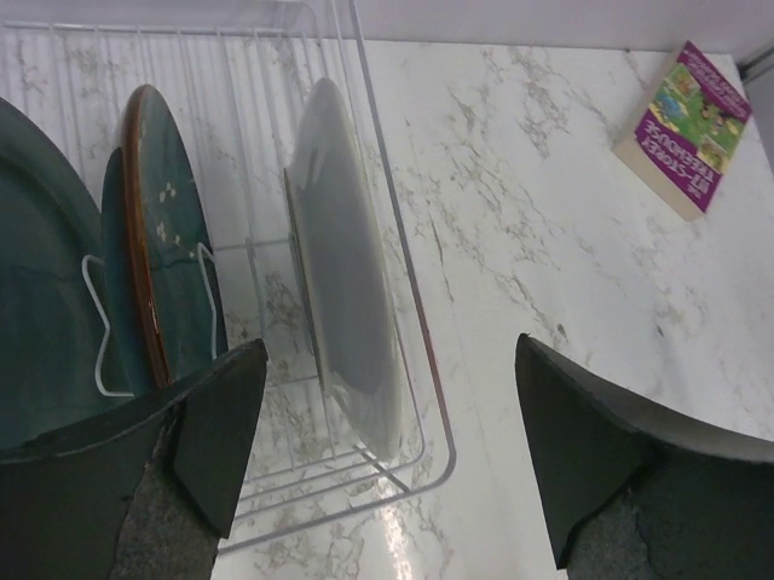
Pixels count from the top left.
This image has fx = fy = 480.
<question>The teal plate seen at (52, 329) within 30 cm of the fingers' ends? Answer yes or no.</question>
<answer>Yes.</answer>
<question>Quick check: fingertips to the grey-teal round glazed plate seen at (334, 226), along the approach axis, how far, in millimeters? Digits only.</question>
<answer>63</answer>
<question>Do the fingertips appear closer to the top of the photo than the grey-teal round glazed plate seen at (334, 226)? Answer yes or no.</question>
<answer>No.</answer>
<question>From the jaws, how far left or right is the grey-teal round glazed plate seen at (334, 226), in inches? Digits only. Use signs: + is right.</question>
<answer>-0.9</answer>
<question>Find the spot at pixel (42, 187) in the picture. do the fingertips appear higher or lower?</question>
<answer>Lower.</answer>
